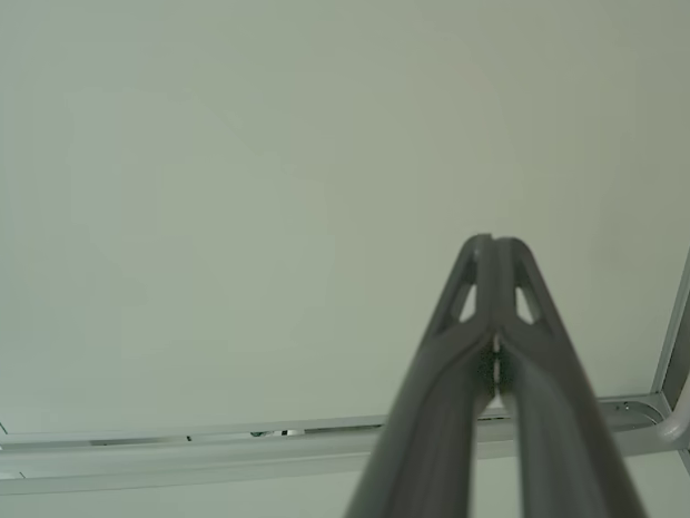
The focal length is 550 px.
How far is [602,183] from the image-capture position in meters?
0.711

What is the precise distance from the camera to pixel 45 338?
957mm

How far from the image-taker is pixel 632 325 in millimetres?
856

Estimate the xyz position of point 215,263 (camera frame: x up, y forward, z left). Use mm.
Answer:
(-4, 843, 177)

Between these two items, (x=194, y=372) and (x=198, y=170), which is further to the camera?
(x=194, y=372)

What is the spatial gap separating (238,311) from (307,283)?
0.117 m

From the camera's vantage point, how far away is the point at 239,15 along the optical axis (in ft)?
2.109

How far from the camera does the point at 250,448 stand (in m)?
0.970

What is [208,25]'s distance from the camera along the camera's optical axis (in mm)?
652

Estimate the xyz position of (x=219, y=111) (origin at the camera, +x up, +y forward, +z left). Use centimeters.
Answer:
(18.2, 71.1, 15.0)

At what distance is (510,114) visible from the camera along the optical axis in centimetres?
67.1

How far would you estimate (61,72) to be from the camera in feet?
2.295

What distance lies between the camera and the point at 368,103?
27.01 inches

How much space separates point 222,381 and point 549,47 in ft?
2.408

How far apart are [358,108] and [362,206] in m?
0.142

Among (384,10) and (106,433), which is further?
(106,433)

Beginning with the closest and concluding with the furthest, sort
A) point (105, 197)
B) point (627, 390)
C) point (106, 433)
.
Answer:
point (105, 197) → point (627, 390) → point (106, 433)

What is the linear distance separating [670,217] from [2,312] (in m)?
0.994

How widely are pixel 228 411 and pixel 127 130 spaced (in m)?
0.519

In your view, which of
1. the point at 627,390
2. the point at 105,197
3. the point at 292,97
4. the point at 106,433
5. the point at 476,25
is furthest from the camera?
the point at 106,433

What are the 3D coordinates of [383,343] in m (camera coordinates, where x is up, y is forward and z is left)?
(-0.137, 0.914, -0.065)

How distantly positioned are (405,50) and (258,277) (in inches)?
15.52
